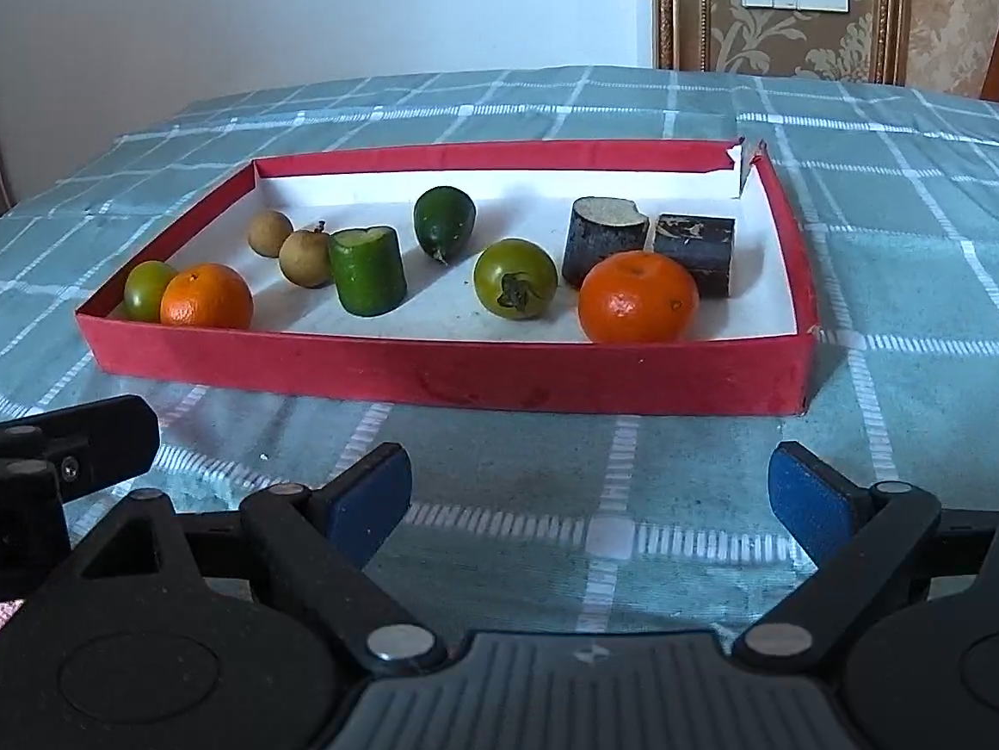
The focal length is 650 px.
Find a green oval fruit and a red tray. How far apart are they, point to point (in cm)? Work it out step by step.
Green oval fruit: at (513, 274), depth ≈ 25.6 cm
Red tray: at (436, 351), depth ≈ 20.8 cm
Offset across the image ≈ 3.4 cm
Depth offset = 25.6 - 20.8 = 4.8 cm
Straight-line distance = √(offset across the image² + depth offset²) = √(3.4² + 4.8²) = 5.9 cm
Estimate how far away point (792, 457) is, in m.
0.119
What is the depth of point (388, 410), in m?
0.227
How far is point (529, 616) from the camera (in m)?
0.157
